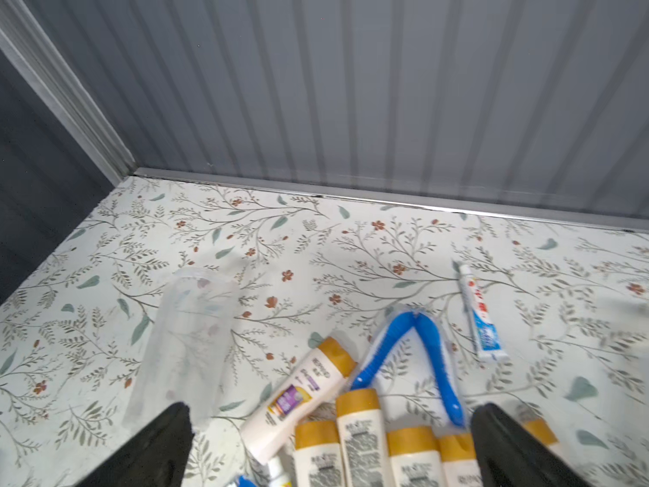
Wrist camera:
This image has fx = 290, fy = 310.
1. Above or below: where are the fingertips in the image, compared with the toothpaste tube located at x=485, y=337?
Below
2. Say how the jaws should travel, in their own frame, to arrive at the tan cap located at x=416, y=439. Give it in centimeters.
right: 6.8, down: 15.8, forward: 9.6
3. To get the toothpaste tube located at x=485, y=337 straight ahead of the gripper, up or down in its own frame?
down
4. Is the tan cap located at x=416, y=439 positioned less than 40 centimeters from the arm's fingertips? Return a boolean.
True
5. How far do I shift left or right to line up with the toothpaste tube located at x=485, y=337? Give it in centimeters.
right: 15.8
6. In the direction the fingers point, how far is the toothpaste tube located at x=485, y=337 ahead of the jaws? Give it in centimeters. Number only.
18.0
